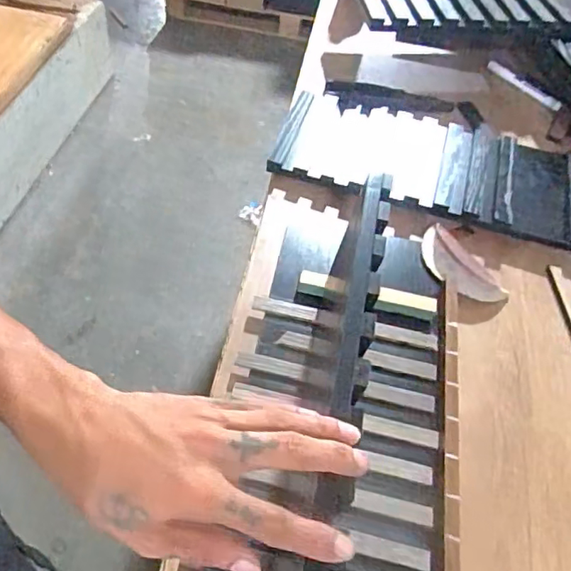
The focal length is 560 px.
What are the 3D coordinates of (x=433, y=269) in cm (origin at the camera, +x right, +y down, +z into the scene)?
(16.9, -1.9, 68.6)

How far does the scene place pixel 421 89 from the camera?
38.22 inches

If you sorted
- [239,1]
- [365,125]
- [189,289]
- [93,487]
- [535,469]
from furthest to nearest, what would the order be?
[239,1]
[189,289]
[365,125]
[535,469]
[93,487]

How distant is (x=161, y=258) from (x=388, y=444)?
4.588 feet

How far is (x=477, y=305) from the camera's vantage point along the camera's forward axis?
67.6cm

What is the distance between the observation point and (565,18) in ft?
3.04

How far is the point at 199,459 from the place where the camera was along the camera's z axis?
28.4 centimetres

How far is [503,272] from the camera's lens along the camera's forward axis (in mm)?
722

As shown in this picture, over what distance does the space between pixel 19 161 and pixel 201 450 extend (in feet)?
5.99

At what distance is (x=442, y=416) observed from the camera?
0.57 metres

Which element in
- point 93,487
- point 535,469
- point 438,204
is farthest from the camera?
point 438,204

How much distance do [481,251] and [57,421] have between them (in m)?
0.58

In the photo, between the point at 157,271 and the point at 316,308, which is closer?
the point at 316,308

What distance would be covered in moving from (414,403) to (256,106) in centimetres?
193.2

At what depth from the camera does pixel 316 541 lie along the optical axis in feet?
0.97

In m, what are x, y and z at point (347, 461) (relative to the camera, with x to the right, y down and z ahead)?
(0.033, 0.099, 0.323)

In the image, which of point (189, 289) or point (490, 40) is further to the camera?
point (189, 289)

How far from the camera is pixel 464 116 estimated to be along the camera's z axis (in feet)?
2.89

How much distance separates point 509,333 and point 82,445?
0.53 metres

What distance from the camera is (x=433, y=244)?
703mm

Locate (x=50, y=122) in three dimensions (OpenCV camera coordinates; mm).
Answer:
(-851, -587, 1906)

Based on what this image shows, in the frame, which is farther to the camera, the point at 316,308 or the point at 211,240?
the point at 211,240

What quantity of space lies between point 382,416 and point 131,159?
1810 millimetres
